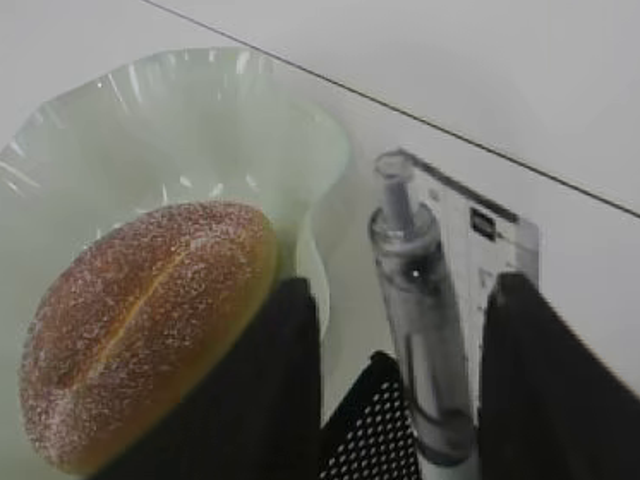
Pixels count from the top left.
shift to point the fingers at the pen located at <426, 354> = Right: 0.4cm and down: 0.2cm
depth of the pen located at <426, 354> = 11.3cm
